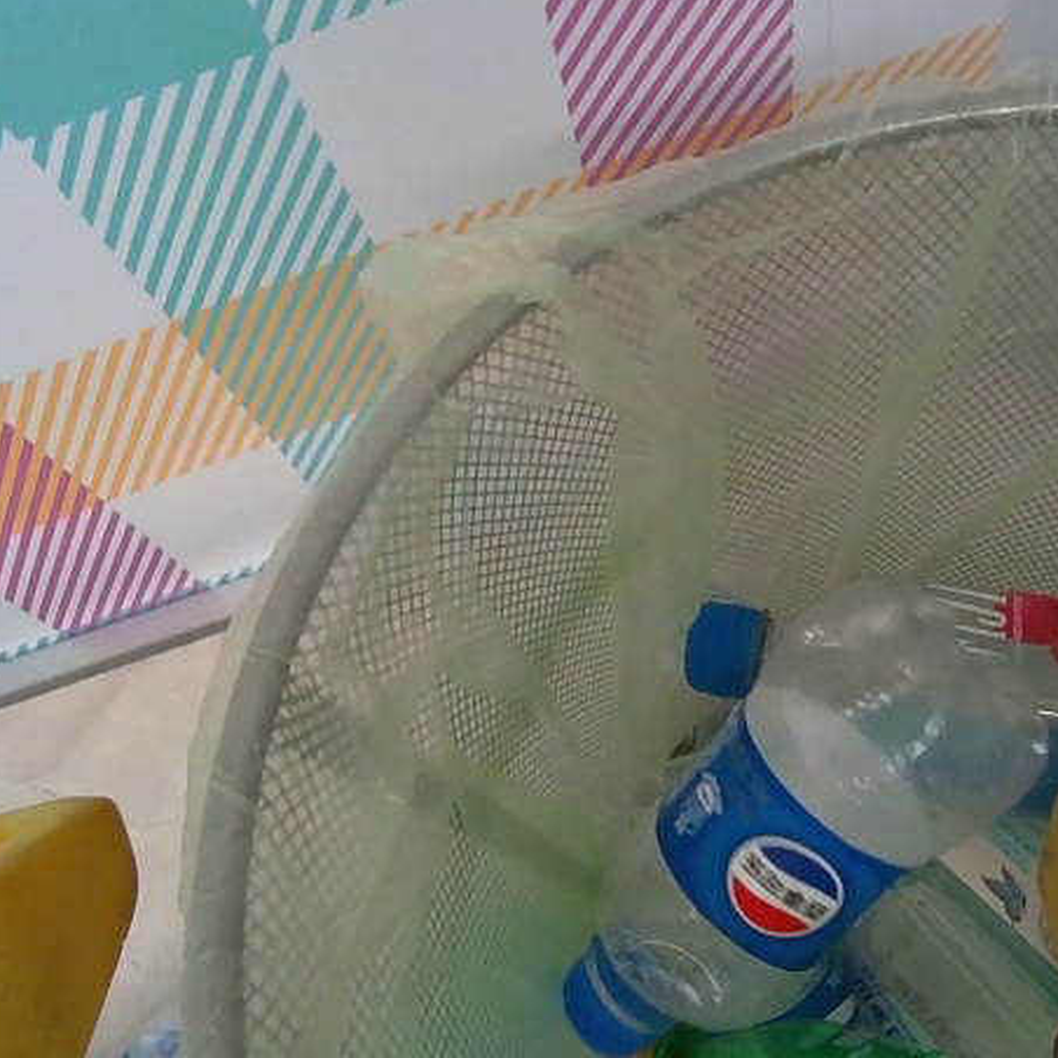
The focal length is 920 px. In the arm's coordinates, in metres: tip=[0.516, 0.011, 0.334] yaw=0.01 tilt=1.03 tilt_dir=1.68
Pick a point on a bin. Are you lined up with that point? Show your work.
Bin: at (993, 338)
Going straight down, the gripper lands at: (686, 974)
Gap right in the picture ~ 0.085 m
Gap up in the picture ~ 0.128 m
Picture right, in the arm's axes = (cos(yaw), sin(yaw)) = (cos(0.01), sin(0.01)) = (1.000, 0.010)
Picture up, in the arm's axes = (-sin(yaw), cos(yaw)) = (-0.010, 1.000)
Move = gap right * picture right + gap up * picture up = 0.085 * (1.000, 0.010) + 0.128 * (-0.010, 1.000) = (0.084, 0.129) m
New position = tip + move = (0.516, 0.011) + (0.084, 0.129) = (0.600, 0.140) m
Length of the move = sqrt(0.084**2 + 0.129**2) = 0.154 m
Lined up (within 0.02 m)? 0.154 >= 0.02, so no
